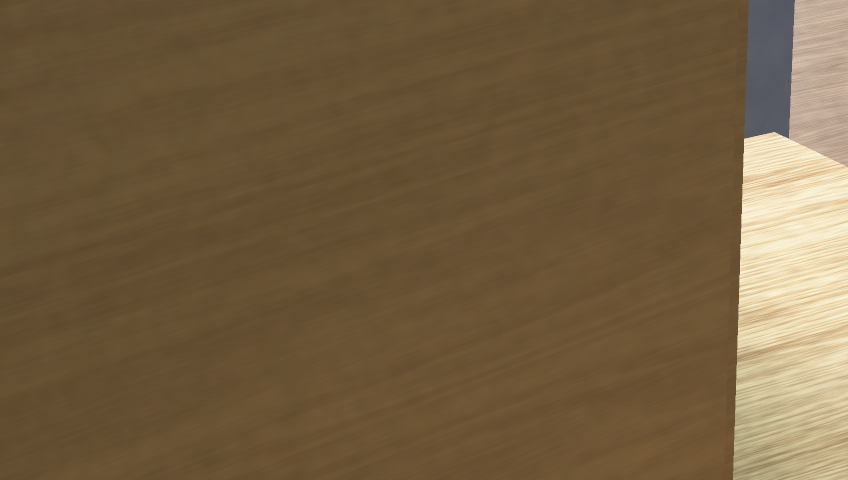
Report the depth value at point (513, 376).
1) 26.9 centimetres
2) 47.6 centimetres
2)
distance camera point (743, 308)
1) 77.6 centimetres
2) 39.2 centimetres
1)
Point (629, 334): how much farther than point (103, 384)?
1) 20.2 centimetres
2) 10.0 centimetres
2)
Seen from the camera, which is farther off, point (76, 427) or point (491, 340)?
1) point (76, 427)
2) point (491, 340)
2)
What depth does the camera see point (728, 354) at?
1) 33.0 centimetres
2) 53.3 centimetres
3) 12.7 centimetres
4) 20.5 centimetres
2)
